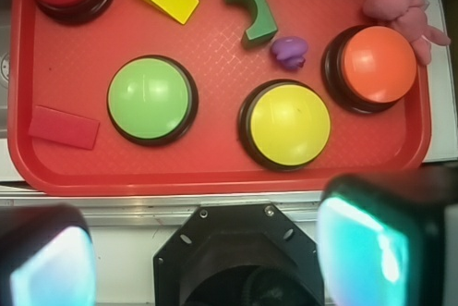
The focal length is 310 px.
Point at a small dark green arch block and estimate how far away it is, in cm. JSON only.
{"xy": [252, 14], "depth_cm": 28.9}
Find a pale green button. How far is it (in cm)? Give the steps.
Pixel: (150, 99)
Opposite edges: (107, 100), (197, 100)
Size in the image = 197 - 107 = 90 px
Real size ~ 7.9 cm
Depth = focal length * real size / size in the image = 310 * 7.9 / 90 = 27.2 cm
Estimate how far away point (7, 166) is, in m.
0.301
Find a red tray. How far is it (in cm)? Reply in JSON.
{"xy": [207, 160], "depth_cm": 29.0}
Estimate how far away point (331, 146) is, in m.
0.288
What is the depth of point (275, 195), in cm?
28.2
